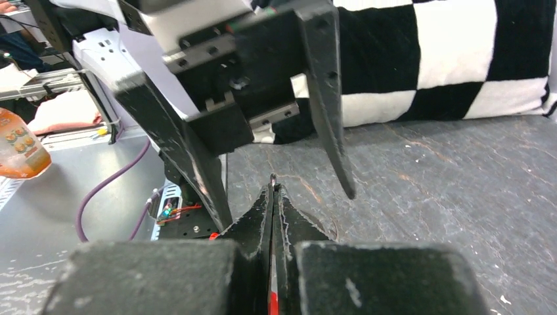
[request] What distance separates the surface at column 418, row 212 from the camera?
[reply] 46.3 centimetres
[request] How much distance lies between the surface at column 255, row 296 and the surface at column 58, row 43, point to point?
[reply] 50.0 centimetres
[request] Tell me the distance from the viewpoint to the surface at column 504, row 191.
[reply] 47.6 centimetres
[request] What's the depth to the surface at column 240, row 48?
[reply] 16.9 centimetres
[request] Which object has the greater depth, the surface at column 485, row 73 or the surface at column 255, row 296?
[reply] the surface at column 485, row 73
[request] Quick one: depth of the surface at column 280, row 143?
[reply] 64.4 centimetres
[request] Tell me if the surface at column 58, row 43 is nearer to the camera than 90 centimetres.
[reply] yes
[request] what's the real distance the surface at column 418, row 212 to the surface at column 504, row 191
[reply] 15.6 centimetres
